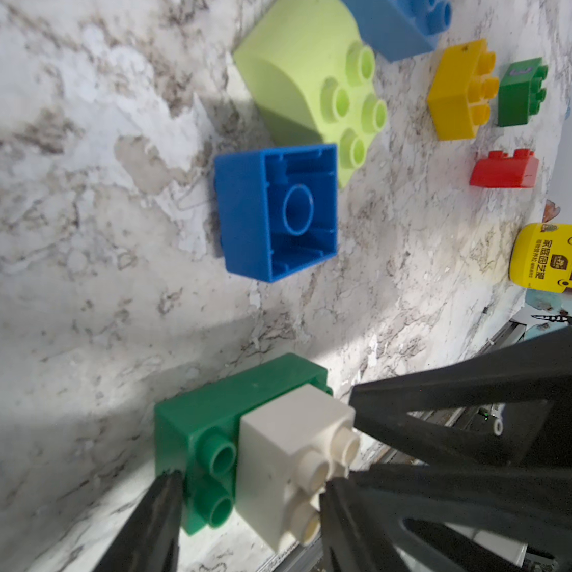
Could you check if the blue brick at (277, 211) is to the left or right of the small green brick at (520, 91) in this image?
=> left
which direction does the lime brick at (303, 84) need to be dragged to reach the small green brick at (520, 91), right or left?
=> right
With the lime brick at (303, 84) as the goal, is the required motion of the yellow brick at (458, 89) to the left or to the right in the image?
=> left
